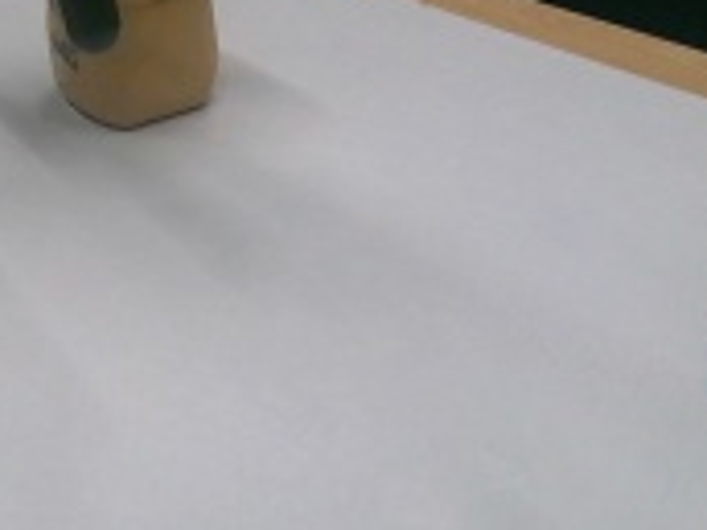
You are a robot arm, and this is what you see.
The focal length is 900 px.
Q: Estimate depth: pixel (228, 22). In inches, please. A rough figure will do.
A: Maybe 20 inches.
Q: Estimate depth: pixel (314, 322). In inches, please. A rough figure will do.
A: Maybe 11 inches.
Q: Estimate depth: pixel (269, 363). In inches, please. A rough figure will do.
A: Maybe 10 inches.
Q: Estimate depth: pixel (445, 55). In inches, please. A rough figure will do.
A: Maybe 18 inches.
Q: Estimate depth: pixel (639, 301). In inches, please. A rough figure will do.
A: Maybe 12 inches.
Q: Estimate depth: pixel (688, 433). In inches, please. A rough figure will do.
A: Maybe 10 inches.
